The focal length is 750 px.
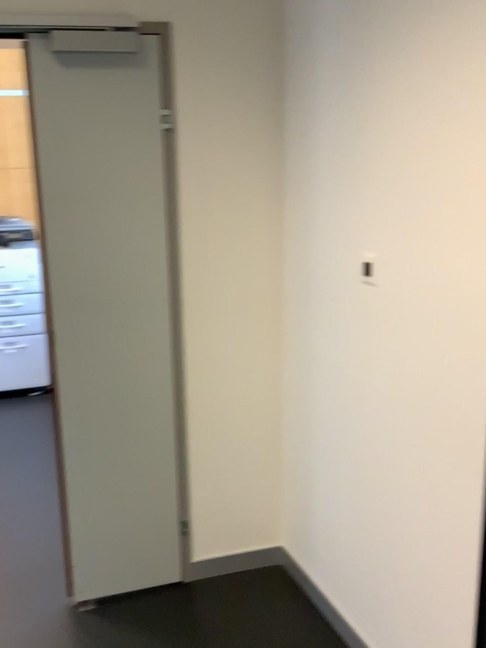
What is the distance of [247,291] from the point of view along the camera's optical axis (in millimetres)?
2802

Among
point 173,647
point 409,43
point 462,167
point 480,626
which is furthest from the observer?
point 173,647

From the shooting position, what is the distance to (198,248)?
107 inches

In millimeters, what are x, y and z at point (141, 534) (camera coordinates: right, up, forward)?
(-388, -805, 2841)

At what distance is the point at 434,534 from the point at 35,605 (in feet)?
5.20

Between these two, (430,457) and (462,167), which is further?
(430,457)

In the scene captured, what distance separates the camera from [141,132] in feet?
8.34

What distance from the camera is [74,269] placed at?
2555 mm

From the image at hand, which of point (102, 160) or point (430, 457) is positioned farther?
point (102, 160)

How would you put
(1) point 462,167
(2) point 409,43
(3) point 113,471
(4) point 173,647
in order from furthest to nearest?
1. (3) point 113,471
2. (4) point 173,647
3. (2) point 409,43
4. (1) point 462,167

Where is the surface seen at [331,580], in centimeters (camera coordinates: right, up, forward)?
(31, -89, 262)

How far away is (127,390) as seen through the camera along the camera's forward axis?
270 centimetres

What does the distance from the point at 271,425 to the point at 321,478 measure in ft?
1.24

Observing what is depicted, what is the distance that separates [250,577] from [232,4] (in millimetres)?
2098

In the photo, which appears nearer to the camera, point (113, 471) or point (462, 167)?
point (462, 167)

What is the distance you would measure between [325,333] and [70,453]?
1.00 meters

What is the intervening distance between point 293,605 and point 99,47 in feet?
6.73

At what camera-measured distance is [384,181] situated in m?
2.06

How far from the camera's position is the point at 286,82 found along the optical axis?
262 cm

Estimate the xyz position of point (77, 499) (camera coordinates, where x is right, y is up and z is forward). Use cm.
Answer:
(-60, -64, 270)

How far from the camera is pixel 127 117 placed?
2.51 m

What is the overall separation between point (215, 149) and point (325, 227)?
0.52 m

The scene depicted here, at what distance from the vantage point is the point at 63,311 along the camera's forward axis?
8.44ft
